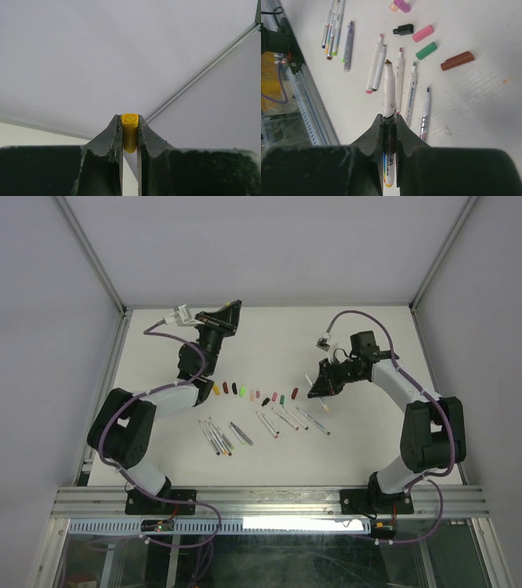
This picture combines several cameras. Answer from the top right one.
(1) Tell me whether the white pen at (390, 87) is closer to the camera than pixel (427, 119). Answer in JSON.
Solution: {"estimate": true}
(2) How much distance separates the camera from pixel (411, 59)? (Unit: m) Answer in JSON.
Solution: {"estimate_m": 0.255}
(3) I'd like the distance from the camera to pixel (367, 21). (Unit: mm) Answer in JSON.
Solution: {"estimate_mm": 308}
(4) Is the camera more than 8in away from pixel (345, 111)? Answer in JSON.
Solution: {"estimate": true}
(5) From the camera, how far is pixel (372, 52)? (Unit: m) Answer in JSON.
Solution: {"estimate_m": 0.302}
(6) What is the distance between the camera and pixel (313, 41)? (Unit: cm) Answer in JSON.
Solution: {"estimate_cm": 42.5}
